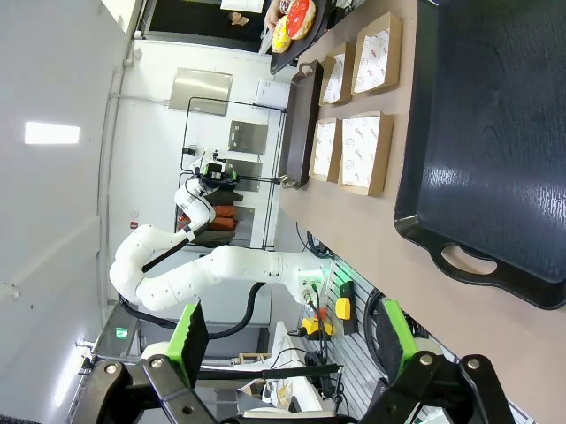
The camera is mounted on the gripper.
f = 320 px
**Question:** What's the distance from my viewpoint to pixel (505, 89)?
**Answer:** 270 millimetres.

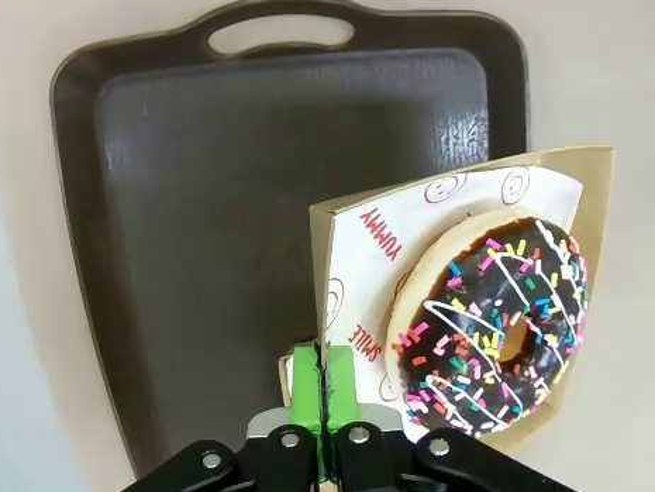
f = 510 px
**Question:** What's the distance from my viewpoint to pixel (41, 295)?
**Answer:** 333 millimetres.

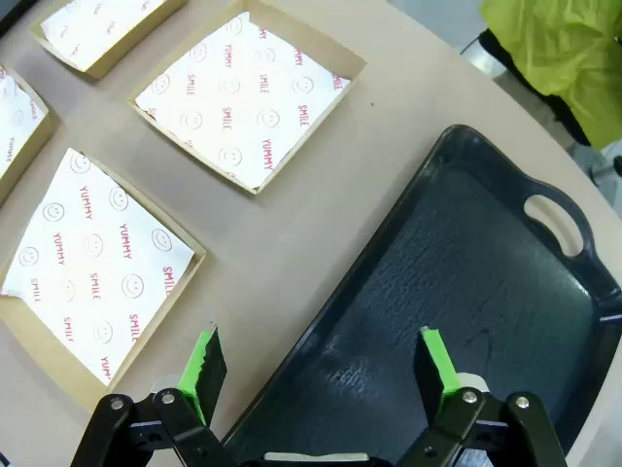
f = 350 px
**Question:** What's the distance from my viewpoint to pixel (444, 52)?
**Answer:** 310 millimetres.

